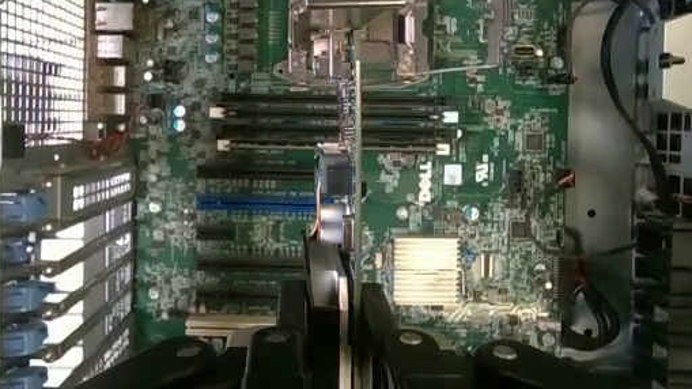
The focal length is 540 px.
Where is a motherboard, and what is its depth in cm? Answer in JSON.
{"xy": [197, 128], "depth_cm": 35.5}
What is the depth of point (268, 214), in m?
0.354
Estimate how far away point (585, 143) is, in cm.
35.6
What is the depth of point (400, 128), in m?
0.345
